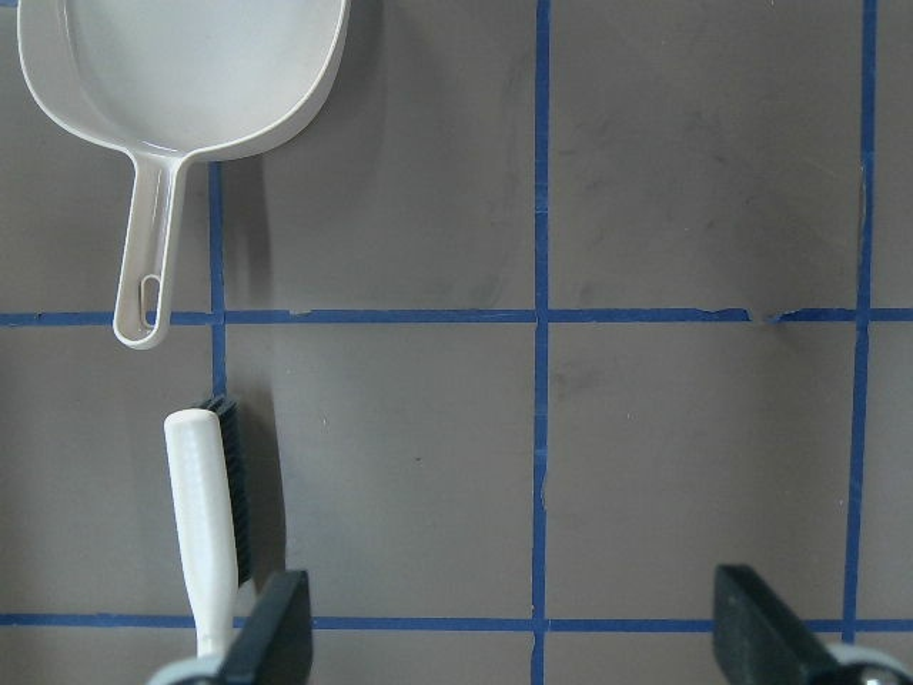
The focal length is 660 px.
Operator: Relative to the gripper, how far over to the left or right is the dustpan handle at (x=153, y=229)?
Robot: left: 8.5 in
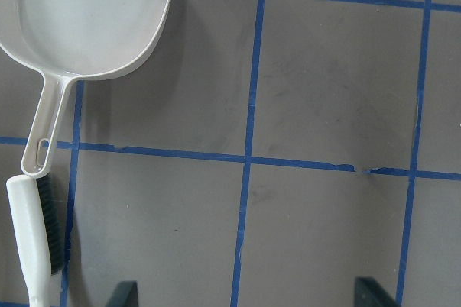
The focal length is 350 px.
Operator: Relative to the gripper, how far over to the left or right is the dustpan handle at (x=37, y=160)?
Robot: left: 9.5 in
